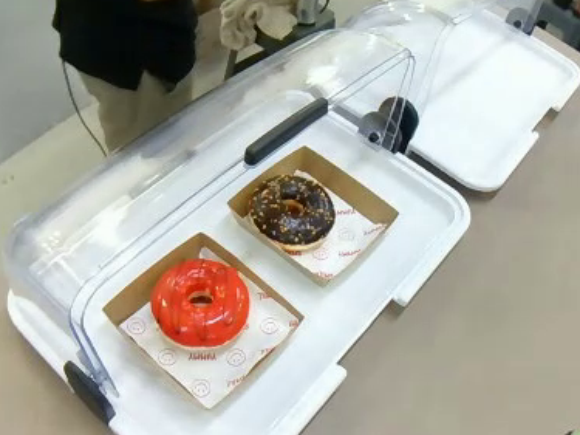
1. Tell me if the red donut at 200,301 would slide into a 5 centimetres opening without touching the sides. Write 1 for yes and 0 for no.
0
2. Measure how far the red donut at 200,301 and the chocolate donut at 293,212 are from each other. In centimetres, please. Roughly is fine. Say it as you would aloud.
Fifteen centimetres
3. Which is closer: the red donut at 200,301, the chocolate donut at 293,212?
The red donut
